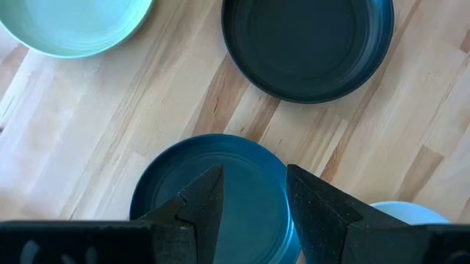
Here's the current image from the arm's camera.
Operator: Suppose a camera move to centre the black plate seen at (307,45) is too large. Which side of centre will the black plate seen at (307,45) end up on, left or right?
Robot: Left.
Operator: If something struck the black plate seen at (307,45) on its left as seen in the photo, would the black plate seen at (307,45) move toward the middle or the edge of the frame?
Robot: The edge.
